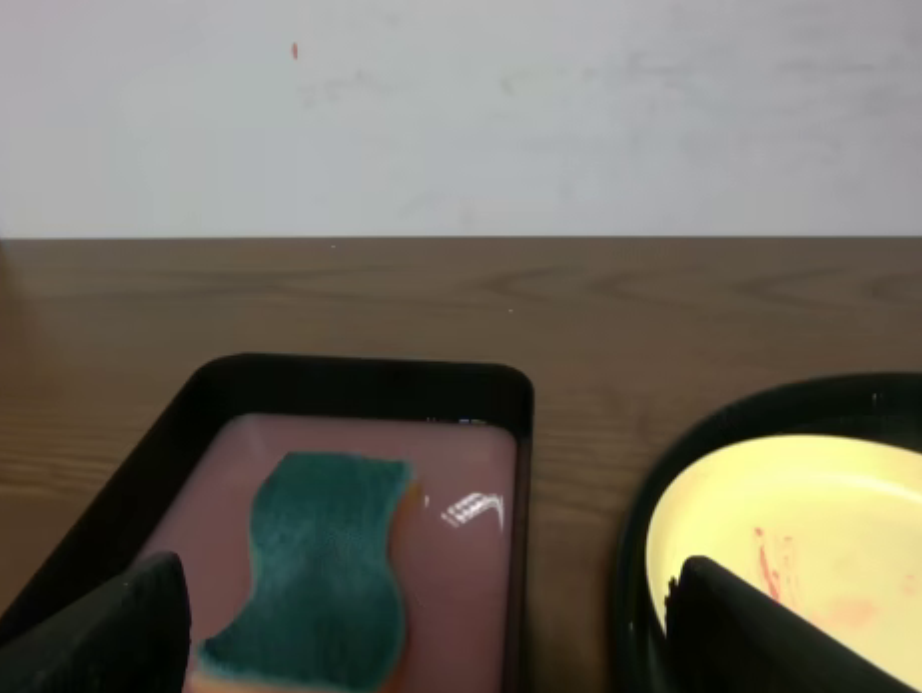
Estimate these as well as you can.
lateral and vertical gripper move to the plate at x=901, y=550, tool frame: Right 20.4 cm, then down 12.3 cm.
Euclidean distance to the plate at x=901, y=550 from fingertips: 27.8 cm.
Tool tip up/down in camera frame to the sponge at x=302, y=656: Down.
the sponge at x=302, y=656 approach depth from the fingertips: 8.6 cm.
